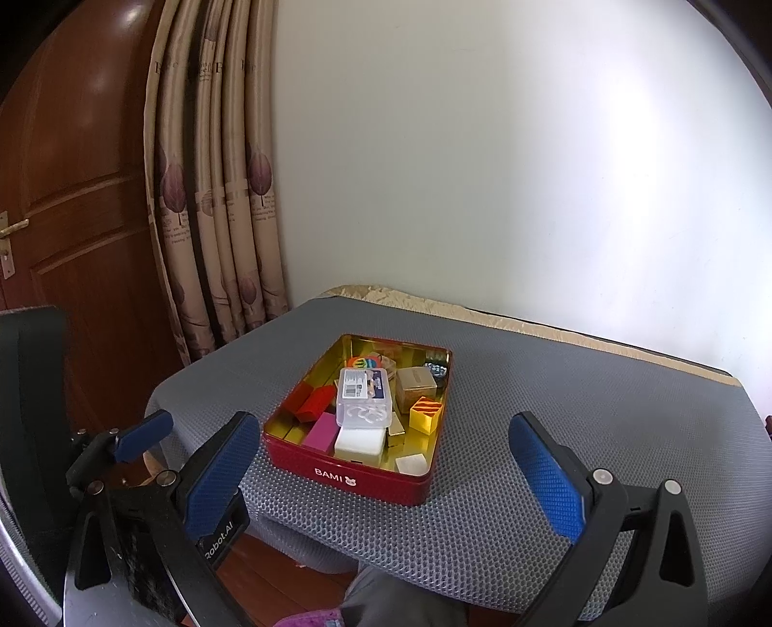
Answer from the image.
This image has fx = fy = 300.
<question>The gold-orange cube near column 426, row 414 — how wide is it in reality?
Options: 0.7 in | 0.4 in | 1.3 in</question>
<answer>1.3 in</answer>
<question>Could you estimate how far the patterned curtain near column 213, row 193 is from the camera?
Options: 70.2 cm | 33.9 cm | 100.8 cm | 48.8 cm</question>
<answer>48.8 cm</answer>
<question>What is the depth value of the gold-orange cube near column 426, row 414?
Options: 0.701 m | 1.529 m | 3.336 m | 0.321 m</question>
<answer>0.321 m</answer>
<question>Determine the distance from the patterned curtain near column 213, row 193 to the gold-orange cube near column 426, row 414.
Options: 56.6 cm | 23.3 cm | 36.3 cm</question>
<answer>56.6 cm</answer>
